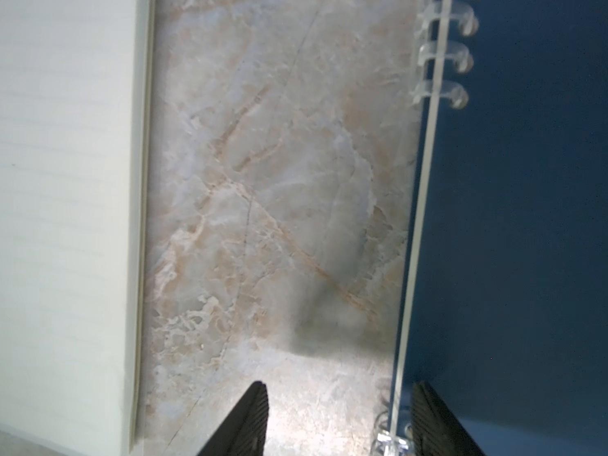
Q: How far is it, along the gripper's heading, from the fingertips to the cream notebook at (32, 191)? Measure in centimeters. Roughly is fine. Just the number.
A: 5
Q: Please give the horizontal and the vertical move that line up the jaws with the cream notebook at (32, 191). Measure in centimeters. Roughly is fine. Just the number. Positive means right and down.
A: [-13, -5]
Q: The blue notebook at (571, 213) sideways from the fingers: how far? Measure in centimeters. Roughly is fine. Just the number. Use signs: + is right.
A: +7
